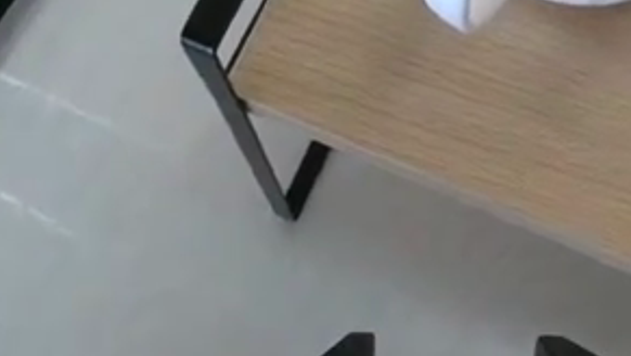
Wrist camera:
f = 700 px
**Question:** What's the distance to the surface at (361, 33) from the camera position, in mm? Roughly is fine. Just the number.
**Answer:** 228

**Question:** Roughly how far is the surface at (371, 57) from the surface at (590, 72) in the actual scene, in mm? Roughly is fine. Just the number.
**Answer:** 69

**Question:** Tell me the distance between the camera and the surface at (22, 209). (in mm) Roughly is fine. Just the number.
**Answer:** 401

**Question:** How much distance separates the camera from the surface at (313, 220), in mm? Roughly is fine. Just the number.
**Answer:** 387

**Question:** What's the camera's distance to the surface at (298, 257), in mm? Roughly is fine. Just the number.
**Answer:** 380

**Question:** Along the viewing direction, how far away is the surface at (371, 57), in mm? Roughly is fine. Just the number.
**Answer:** 226

